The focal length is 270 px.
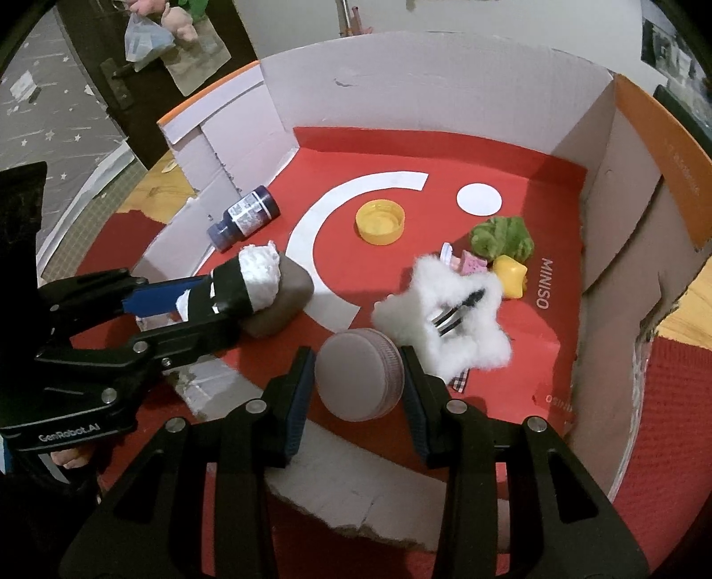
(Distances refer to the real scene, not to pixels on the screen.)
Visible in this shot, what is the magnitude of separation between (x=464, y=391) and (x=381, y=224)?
10.7cm

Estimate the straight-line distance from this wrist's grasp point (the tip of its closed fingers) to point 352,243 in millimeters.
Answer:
76

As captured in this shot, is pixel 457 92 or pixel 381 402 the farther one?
pixel 457 92

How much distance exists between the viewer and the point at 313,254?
0.176 m

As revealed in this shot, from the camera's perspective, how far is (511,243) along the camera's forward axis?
12.3 cm

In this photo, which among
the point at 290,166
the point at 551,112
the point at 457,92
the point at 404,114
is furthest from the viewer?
the point at 290,166

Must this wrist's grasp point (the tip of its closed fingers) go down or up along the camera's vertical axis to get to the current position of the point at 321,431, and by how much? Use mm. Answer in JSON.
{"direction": "down", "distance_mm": 30}

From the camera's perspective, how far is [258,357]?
142 mm

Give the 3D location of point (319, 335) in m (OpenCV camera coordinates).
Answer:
(-0.018, 0.027, 0.143)

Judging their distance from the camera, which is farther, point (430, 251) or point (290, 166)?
point (290, 166)

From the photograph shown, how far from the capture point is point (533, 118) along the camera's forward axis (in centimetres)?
12.4

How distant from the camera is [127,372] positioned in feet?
0.240

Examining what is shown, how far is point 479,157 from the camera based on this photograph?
17.3 centimetres

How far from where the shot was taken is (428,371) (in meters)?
0.107

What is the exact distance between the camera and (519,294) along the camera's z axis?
119 millimetres

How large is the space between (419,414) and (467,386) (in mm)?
45

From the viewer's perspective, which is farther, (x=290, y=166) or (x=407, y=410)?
(x=290, y=166)

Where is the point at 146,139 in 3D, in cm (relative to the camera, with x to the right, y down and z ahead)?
(-81.8, -56.9, 73.7)

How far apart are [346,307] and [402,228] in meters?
0.057

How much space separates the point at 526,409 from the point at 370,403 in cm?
7.0

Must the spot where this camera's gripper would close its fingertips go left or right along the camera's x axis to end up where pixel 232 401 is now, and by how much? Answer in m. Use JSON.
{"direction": "left", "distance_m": 0.056}

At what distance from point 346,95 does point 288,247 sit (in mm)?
131

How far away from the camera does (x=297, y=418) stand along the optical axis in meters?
0.079

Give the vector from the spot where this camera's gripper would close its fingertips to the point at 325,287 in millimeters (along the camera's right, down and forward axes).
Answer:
(-17, -34, 30)

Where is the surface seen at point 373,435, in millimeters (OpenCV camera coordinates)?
(9, 67, 107)

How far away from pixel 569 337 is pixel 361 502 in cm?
12.2

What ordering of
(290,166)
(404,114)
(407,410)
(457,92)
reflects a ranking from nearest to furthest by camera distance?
(407,410)
(457,92)
(404,114)
(290,166)
